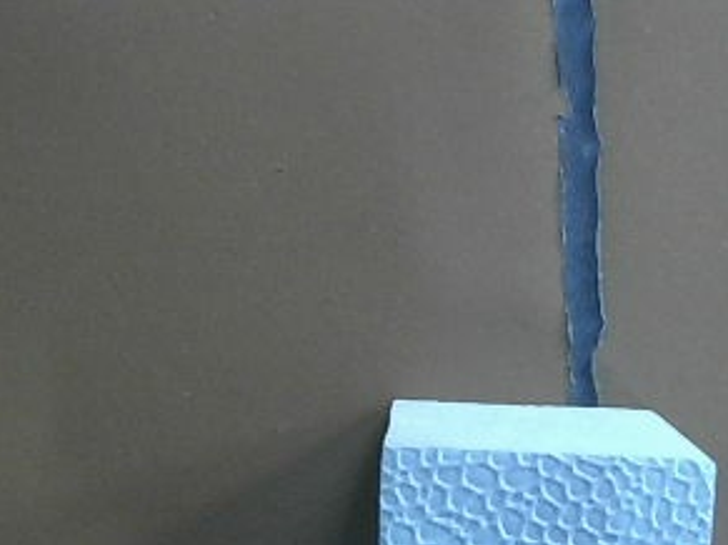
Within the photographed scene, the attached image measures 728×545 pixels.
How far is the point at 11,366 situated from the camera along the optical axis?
0.273 meters

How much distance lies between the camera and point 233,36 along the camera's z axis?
269 millimetres

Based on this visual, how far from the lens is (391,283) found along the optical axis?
0.269m

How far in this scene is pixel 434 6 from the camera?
0.876ft

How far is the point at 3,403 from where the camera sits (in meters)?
0.273

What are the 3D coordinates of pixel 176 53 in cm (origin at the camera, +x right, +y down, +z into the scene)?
(-4.3, -5.0, 27.0)

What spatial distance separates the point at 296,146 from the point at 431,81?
35 mm

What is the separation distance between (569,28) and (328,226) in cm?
7.2

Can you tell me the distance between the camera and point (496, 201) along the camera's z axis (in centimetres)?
26.7

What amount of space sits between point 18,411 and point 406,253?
93 mm

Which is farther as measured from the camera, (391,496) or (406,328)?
(406,328)

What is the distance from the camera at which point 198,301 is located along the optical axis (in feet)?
0.888

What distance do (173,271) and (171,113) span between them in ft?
0.118

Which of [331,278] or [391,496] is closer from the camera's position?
[391,496]

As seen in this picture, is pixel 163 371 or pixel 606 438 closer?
pixel 606 438

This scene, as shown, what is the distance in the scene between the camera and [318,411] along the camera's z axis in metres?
0.270

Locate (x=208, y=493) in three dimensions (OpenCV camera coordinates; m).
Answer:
(-0.034, 0.049, 0.272)

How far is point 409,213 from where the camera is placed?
26.8 cm

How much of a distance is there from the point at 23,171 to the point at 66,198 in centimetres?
1.1

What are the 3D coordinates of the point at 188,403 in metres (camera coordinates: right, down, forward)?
(-0.039, 0.029, 0.271)
